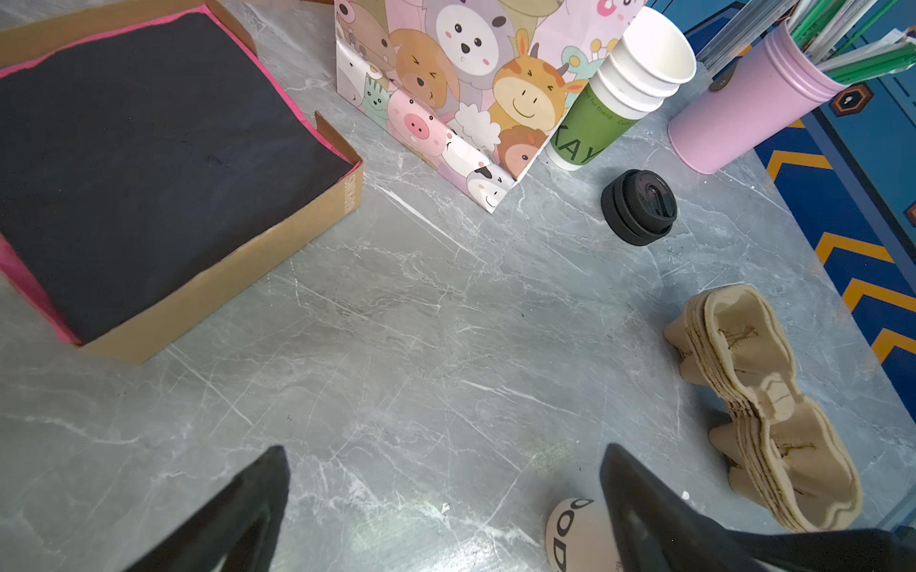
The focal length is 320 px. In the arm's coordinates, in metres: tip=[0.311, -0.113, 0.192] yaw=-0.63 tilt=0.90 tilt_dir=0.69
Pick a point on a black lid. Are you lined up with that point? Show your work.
Black lid: pixel (637, 199)
Where the gripper would land if lowered vertically: (380, 438)
Error right in the image: about 0.276 m
Error up in the image: about 0.237 m
Image right, in the arm's axes = (cos(yaw), sin(yaw)) = (cos(-0.63), sin(-0.63)) = (0.808, -0.589)
Image up, in the arm's axes = (-sin(yaw), cos(yaw)) = (0.589, 0.808)
Move = error right * image right + error up * image up = 0.276 * (0.808, -0.589) + 0.237 * (0.589, 0.808) = (0.363, 0.029) m
Target = tip + move = (0.311, -0.113) + (0.363, 0.029) = (0.674, -0.084) m
Distance to move = sqrt(0.363^2 + 0.029^2) = 0.364 m
Lined up (within 0.02 m)? 0.364 >= 0.02, so no
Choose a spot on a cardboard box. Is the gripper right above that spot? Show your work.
Cardboard box: pixel (154, 328)
Where the gripper would land if lowered vertically: (380, 438)
Error right in the image: about -0.150 m
Error up in the image: about 0.064 m
Image right, in the arm's axes = (cos(yaw), sin(yaw)) = (cos(-0.63), sin(-0.63)) = (0.808, -0.589)
Image up, in the arm's axes = (-sin(yaw), cos(yaw)) = (0.589, 0.808)
Move = error right * image right + error up * image up = -0.150 * (0.808, -0.589) + 0.064 * (0.589, 0.808) = (-0.084, 0.140) m
Target = tip + move = (0.311, -0.113) + (-0.084, 0.140) = (0.227, 0.027) m
Distance to move = sqrt((-0.084)^2 + 0.140^2) = 0.163 m
Lined up (within 0.02 m)? 0.163 >= 0.02, so no
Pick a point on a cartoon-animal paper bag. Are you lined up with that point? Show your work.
Cartoon-animal paper bag: pixel (469, 76)
Where the gripper would land if lowered vertically: (380, 438)
Error right in the image: about 0.036 m
Error up in the image: about 0.241 m
Image right, in the arm's axes = (cos(yaw), sin(yaw)) = (cos(-0.63), sin(-0.63)) = (0.808, -0.589)
Image up, in the arm's axes = (-sin(yaw), cos(yaw)) = (0.589, 0.808)
Move = error right * image right + error up * image up = 0.036 * (0.808, -0.589) + 0.241 * (0.589, 0.808) = (0.171, 0.174) m
Target = tip + move = (0.311, -0.113) + (0.171, 0.174) = (0.482, 0.061) m
Distance to move = sqrt(0.171^2 + 0.174^2) = 0.244 m
Lined up (within 0.02 m)? 0.244 >= 0.02, so no
